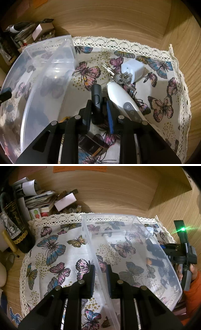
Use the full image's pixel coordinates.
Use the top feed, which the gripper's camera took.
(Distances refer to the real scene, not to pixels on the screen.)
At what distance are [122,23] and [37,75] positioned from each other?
30.5 centimetres

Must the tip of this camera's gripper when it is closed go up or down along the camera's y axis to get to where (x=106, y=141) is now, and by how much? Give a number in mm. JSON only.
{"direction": "down", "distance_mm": 51}

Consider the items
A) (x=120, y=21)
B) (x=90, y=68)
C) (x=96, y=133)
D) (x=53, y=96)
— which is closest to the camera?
(x=96, y=133)

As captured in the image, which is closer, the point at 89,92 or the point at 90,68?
the point at 89,92

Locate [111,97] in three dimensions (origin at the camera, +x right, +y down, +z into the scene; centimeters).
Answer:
(2.0, 2.3, 12.1)

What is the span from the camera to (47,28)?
192 mm

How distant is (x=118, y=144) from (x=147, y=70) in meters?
0.16

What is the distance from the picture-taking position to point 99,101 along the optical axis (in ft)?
0.36

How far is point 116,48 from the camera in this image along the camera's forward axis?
0.623 feet

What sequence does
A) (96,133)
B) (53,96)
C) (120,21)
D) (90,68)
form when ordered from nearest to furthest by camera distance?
1. (96,133)
2. (53,96)
3. (90,68)
4. (120,21)

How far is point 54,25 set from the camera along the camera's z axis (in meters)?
0.22

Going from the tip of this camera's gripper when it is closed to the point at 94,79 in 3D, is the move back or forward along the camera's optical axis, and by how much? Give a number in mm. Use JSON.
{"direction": "forward", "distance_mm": 23}

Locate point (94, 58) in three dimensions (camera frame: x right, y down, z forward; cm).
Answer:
(-1.1, -6.2, 18.1)

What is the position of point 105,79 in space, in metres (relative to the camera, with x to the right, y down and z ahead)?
(0.013, -0.008, 0.151)

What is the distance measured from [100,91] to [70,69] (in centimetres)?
9.3

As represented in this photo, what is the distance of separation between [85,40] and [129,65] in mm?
143

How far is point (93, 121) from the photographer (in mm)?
107

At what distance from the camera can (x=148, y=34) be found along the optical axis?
0.19m

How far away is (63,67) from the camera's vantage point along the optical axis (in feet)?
0.56

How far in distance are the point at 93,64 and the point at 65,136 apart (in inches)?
5.89

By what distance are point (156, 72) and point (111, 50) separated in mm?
132

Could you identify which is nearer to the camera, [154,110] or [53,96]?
[154,110]

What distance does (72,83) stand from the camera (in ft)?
0.49

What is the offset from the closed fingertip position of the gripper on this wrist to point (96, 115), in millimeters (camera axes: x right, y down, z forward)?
(-4, 10, -23)

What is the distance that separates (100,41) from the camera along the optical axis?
0.19m

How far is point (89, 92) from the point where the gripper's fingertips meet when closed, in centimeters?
2.8

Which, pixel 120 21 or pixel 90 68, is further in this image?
pixel 120 21
